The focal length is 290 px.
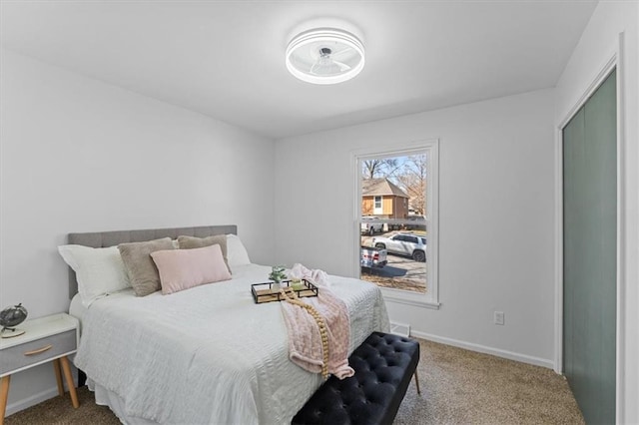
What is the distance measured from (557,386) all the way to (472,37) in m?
2.66

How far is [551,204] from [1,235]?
4220 millimetres

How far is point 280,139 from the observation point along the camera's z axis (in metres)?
4.29

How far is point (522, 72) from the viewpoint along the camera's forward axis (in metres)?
2.29

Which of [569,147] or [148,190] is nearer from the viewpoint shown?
[569,147]

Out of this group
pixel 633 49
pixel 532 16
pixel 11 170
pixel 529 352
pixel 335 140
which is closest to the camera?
pixel 633 49

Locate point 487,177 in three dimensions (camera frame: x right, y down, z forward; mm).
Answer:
(1637, -345, 2836)

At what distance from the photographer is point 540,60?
212 centimetres

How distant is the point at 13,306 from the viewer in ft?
6.34

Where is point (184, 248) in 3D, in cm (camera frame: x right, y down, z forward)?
(-122, 33, 262)

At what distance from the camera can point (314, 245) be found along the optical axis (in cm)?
396

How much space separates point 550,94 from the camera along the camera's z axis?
101 inches

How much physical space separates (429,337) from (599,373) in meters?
1.62

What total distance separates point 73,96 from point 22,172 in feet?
2.30

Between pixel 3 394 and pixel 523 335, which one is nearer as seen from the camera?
pixel 3 394

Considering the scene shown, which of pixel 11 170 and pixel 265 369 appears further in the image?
pixel 11 170

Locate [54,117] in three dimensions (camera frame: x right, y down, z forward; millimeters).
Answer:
(-2007, -722, 2207)

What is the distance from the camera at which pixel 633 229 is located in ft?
3.83

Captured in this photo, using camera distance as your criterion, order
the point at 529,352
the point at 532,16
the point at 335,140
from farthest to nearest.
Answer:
the point at 335,140
the point at 529,352
the point at 532,16

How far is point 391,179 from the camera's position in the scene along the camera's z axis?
3.48 metres

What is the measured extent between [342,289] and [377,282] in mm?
1461

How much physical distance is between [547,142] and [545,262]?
1.07 m

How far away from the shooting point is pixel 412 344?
6.68ft
